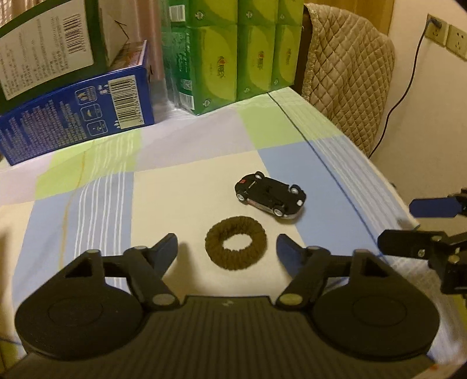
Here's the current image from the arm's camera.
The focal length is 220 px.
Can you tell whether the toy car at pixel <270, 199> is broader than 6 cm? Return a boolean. False
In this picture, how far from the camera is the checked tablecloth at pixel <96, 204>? 19.4 cm.
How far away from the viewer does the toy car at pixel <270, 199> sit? 18.7 cm.
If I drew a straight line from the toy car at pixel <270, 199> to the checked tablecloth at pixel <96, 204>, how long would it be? 17.2 cm.
